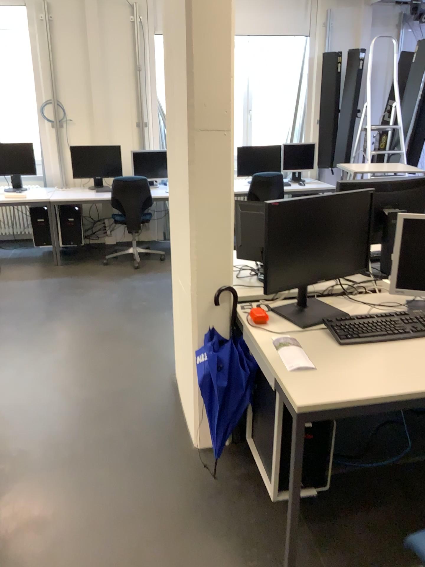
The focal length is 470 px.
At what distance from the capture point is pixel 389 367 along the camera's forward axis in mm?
1602

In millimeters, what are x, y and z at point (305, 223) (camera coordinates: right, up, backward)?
(372, 212, -1873)

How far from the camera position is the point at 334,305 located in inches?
81.2

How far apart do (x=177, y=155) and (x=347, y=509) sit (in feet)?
5.27

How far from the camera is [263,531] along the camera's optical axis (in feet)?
6.07

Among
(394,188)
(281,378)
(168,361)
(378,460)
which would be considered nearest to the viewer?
(281,378)

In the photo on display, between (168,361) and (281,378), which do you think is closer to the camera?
(281,378)

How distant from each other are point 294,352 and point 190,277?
0.60m

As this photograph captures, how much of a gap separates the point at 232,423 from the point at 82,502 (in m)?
0.71

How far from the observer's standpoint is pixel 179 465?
86.7 inches

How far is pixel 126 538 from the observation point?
71.5 inches

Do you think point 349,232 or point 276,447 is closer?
point 276,447

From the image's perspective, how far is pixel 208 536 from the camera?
1828 mm

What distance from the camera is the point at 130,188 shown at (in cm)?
495

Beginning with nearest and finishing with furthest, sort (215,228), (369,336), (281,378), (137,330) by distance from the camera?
(281,378)
(369,336)
(215,228)
(137,330)

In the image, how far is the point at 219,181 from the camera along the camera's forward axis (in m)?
1.92

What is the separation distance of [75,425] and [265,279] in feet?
4.40

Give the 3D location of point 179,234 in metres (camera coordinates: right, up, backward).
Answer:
(-0.14, 0.18, -2.02)

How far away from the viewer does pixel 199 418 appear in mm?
2377

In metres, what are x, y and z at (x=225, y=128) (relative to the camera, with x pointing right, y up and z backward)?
(0.06, 0.59, -1.87)

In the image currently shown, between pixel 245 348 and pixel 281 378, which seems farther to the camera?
pixel 245 348

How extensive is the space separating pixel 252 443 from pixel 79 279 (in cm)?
306

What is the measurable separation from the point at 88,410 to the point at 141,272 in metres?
2.32
